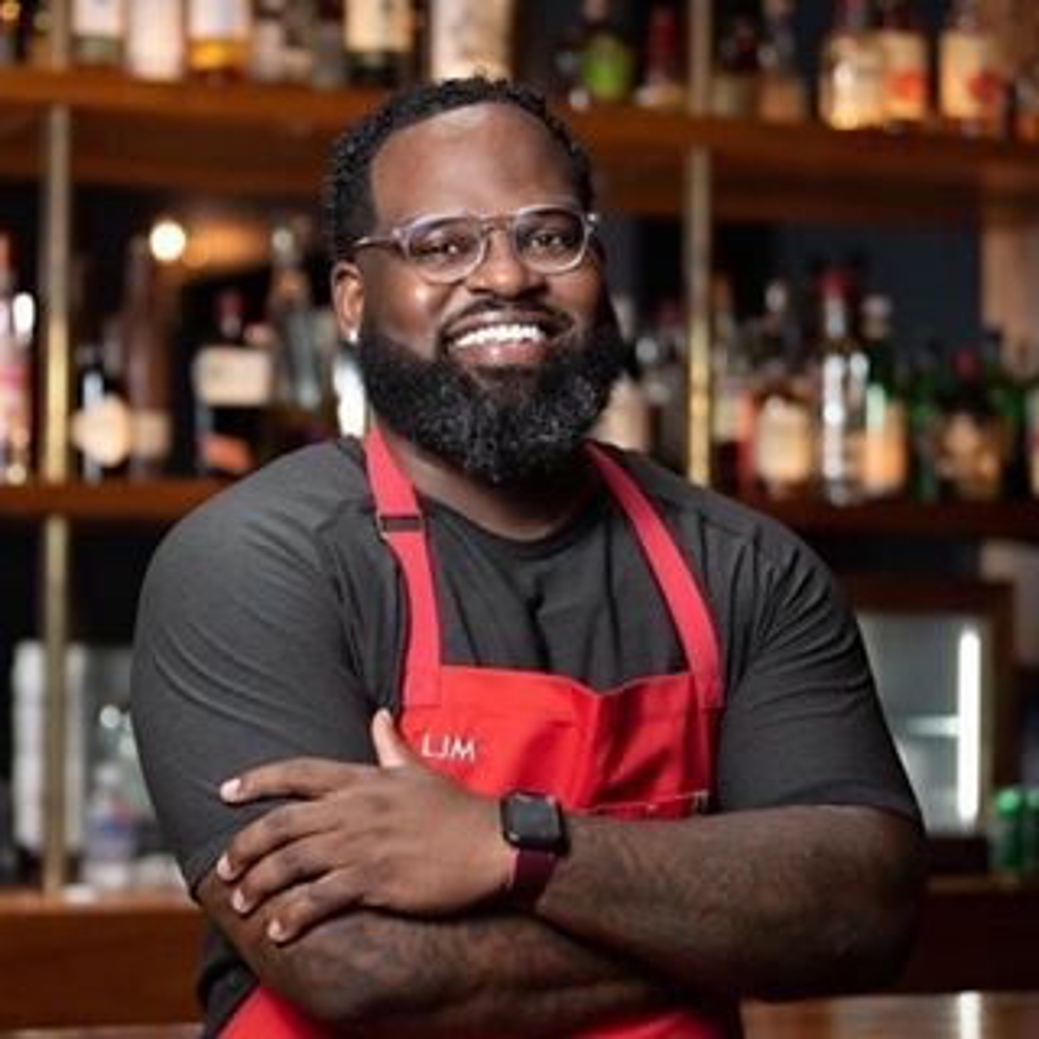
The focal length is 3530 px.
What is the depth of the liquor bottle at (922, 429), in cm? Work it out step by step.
Opposite edges: (927, 341), (927, 500)
True size ≈ 21.0 cm
Size in the image = 500 − 341 = 159 px
Depth = focal length × true size ÷ size in the image = 3530 × 21.0 ÷ 159 = 466.2 cm
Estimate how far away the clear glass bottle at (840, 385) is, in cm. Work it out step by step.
Opposite edges: (843, 270), (843, 503)
True size ≈ 30.1 cm
Size in the image = 503 − 270 = 233 px
Depth = focal length × true size ÷ size in the image = 3530 × 30.1 ÷ 233 = 456.0 cm
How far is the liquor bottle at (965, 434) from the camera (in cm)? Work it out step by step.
Opposite edges: (969, 350), (968, 500)
True size ≈ 19.9 cm
Size in the image = √((969 − 968)² + (500 − 350)²) = 150 px
Depth = focal length × true size ÷ size in the image = 3530 × 19.9 ÷ 150 = 468.3 cm
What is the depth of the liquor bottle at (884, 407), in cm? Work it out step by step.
Opposite edges: (881, 293), (885, 497)
True size ≈ 26.2 cm
Size in the image = √((885 − 881)² + (497 − 293)²) = 204 px
Depth = focal length × true size ÷ size in the image = 3530 × 26.2 ÷ 204 = 453.4 cm
